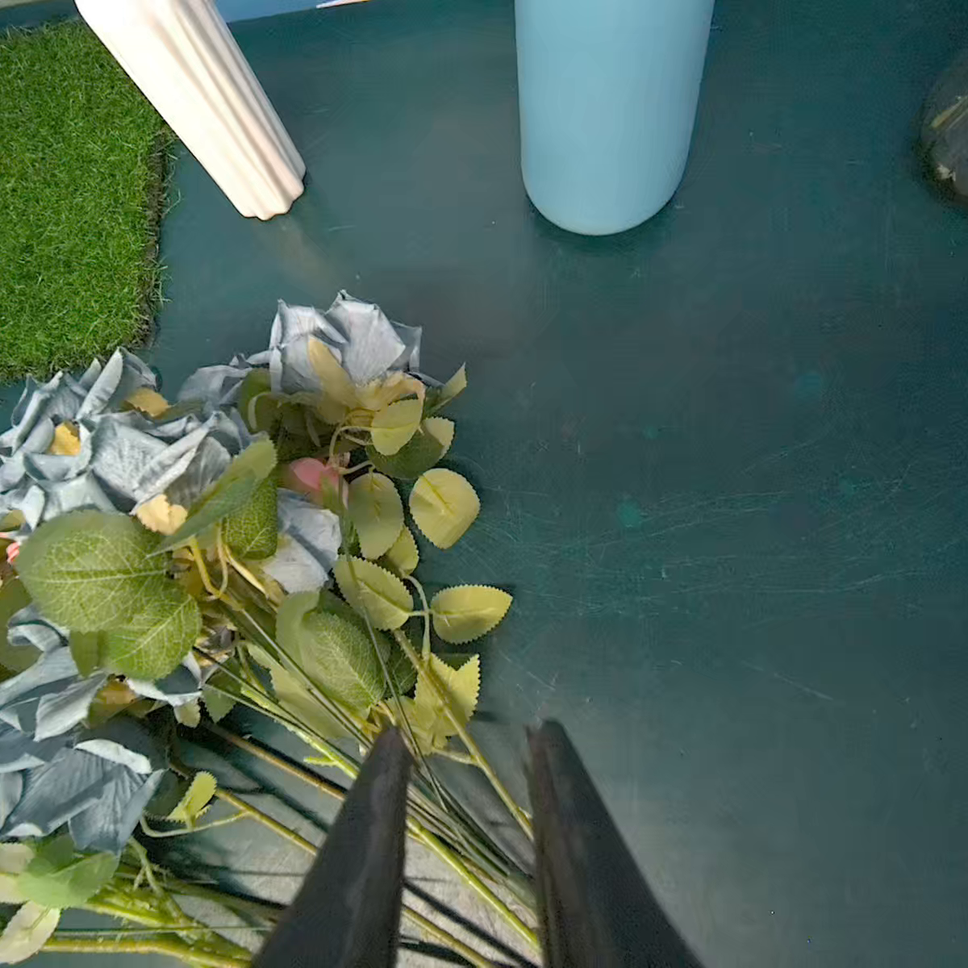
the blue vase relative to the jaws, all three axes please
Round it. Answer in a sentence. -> In gripper coordinates, the offset from the fingertips to the blue vase is 7 cm to the right, 13 cm up and 22 cm forward.
